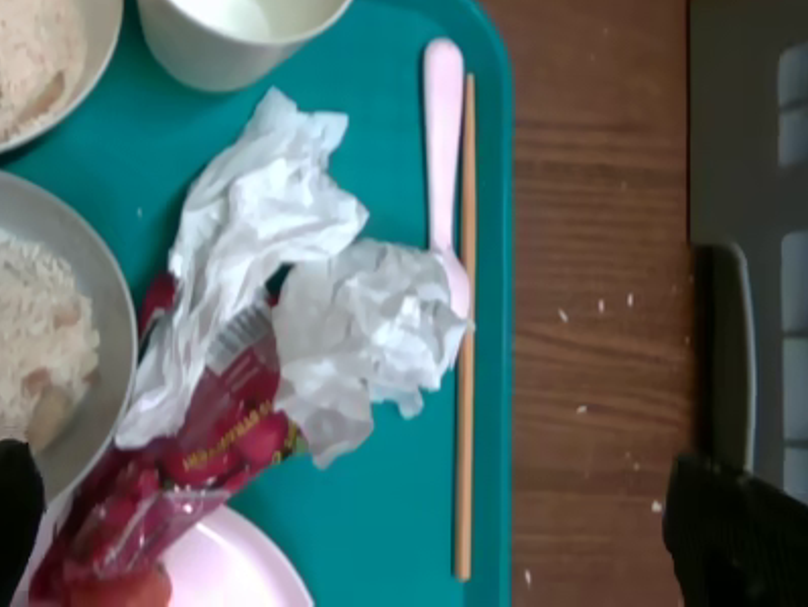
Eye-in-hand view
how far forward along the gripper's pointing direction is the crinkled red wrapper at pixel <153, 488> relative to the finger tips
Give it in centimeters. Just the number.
8.7
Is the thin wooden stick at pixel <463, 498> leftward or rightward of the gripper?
right
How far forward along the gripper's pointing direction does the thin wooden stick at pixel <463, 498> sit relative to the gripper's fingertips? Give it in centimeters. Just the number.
15.2
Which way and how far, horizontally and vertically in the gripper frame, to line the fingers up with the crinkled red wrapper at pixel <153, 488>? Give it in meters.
0.065 left and 0.094 down
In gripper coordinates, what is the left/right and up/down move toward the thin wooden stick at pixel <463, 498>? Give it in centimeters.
5.1 right and 16.9 down
